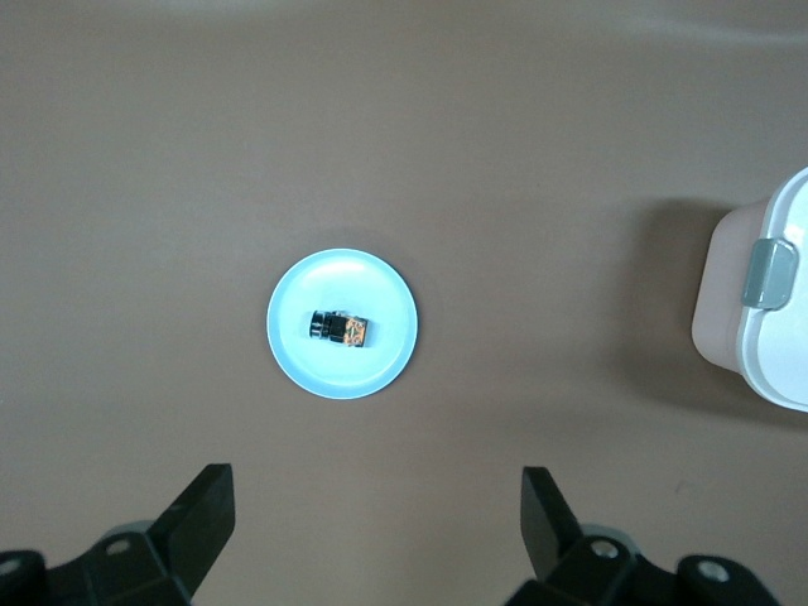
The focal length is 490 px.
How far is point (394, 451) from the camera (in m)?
0.628
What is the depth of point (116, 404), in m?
0.637
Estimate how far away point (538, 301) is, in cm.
61.2
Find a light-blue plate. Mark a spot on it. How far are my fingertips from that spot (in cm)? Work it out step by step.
Where the fingertips would meet: at (377, 493), depth ≈ 16.4 cm
Light-blue plate: at (346, 280), depth ≈ 61.4 cm
Forward = object depth - fingertip depth = 61.4 - 16.4 = 45.0 cm
Right of the fingertips ≈ -6.7 cm
Down from the fingertips ≈ -9.7 cm
Straight-line distance = √(forward² + right² + down²) = √(45.0² + (-6.7)² + (-9.7)²) = 46.5 cm
